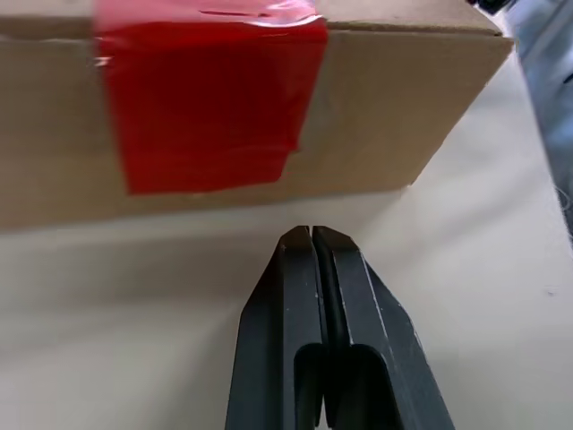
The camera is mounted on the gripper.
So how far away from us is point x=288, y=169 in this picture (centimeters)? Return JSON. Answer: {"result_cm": 9.9}
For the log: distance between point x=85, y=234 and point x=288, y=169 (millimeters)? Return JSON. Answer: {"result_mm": 60}
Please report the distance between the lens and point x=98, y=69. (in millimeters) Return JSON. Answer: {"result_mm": 64}
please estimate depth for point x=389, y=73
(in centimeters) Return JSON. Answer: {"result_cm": 8.4}
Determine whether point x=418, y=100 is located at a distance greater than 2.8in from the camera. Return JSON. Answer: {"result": true}
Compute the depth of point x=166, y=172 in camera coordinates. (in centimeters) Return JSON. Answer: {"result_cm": 8.1}
